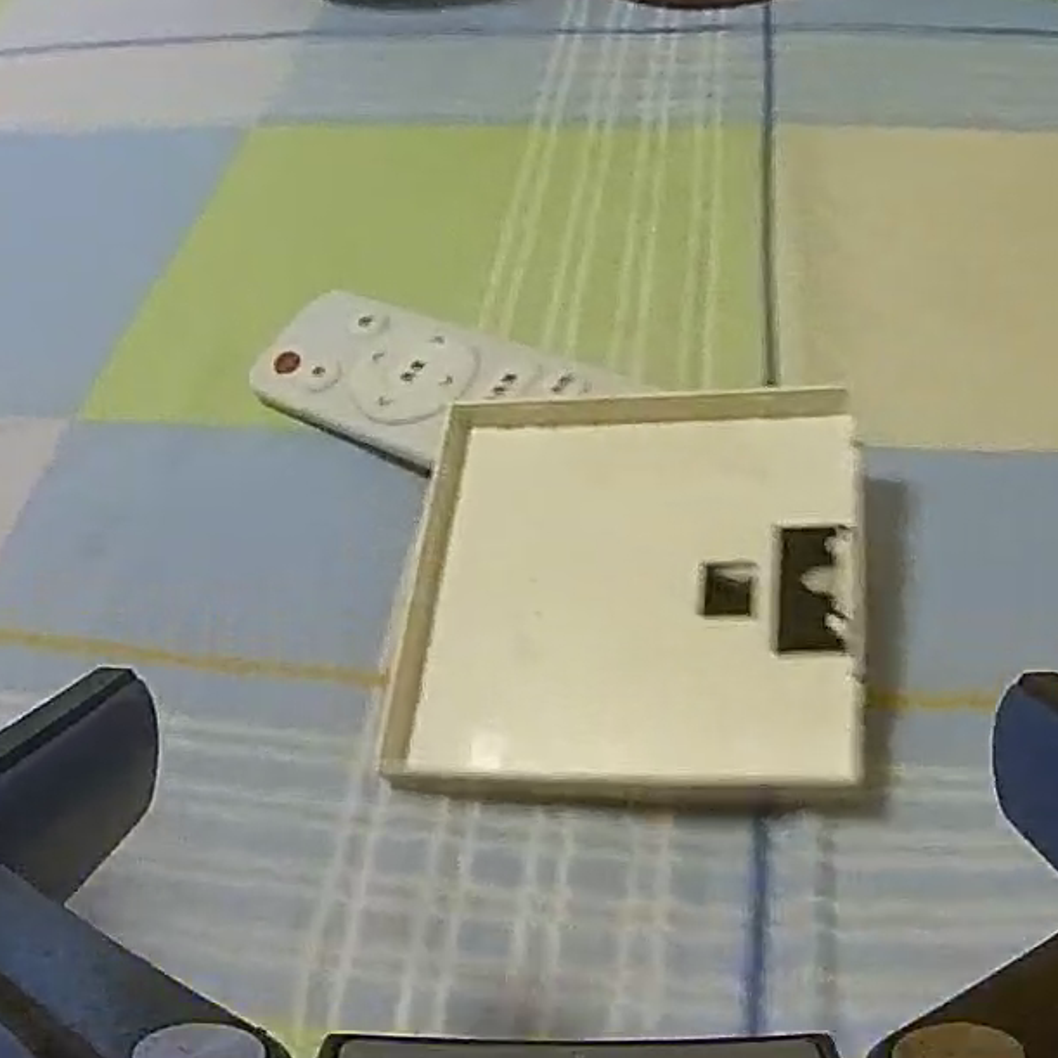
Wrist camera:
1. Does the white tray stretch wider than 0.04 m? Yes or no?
Yes.
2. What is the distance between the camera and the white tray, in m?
Approx. 0.242 m.
